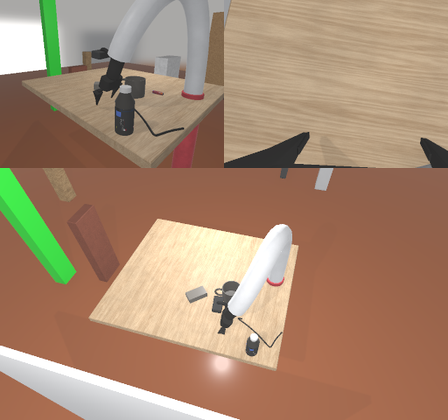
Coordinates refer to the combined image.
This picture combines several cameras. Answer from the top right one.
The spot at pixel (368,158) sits 168 mm from the camera.
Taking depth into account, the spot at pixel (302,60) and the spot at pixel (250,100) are 50 mm apart.
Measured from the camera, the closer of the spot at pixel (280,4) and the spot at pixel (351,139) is the spot at pixel (351,139).
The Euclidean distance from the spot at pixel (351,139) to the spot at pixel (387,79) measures 54 mm.
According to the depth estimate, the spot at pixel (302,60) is 188 mm from the camera.
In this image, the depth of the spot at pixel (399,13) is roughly 190 mm.
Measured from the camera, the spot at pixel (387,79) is 179 mm away.
